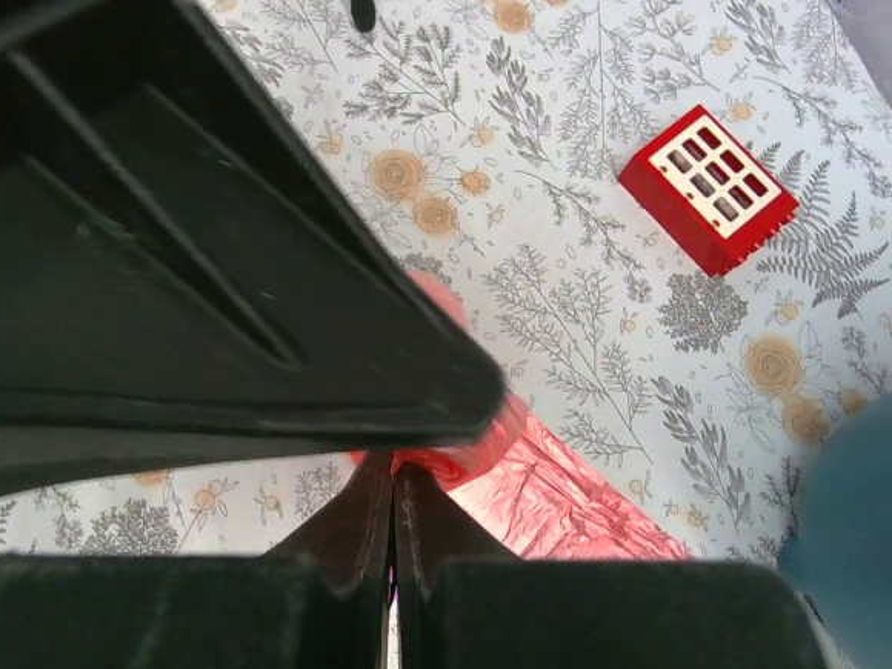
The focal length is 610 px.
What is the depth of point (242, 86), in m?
0.082
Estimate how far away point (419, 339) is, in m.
0.094
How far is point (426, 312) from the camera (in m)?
0.096
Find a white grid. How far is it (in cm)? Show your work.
Position in the image: (726, 226)
Edges: (678, 135), (754, 215)
Size in pixels = sqrt((754 - 678)**2 + (215 - 135)**2) = 110 px
Actual size ~ 7.3 cm
Depth = focal length * actual size / size in pixels = 610 * 7.3 / 110 = 40.5 cm
